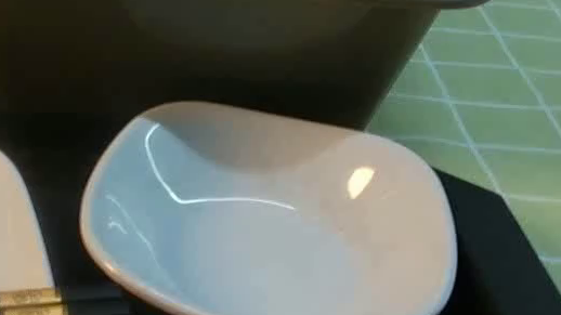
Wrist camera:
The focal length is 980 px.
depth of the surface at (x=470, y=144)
roughly 18.2 inches

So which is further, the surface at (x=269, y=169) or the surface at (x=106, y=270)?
the surface at (x=269, y=169)

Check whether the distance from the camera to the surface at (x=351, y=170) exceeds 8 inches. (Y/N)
Y

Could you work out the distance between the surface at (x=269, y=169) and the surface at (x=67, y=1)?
roughly 4.1 inches

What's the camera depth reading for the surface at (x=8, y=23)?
roughly 14.8 inches

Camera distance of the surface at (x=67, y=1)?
roughly 14.6 inches

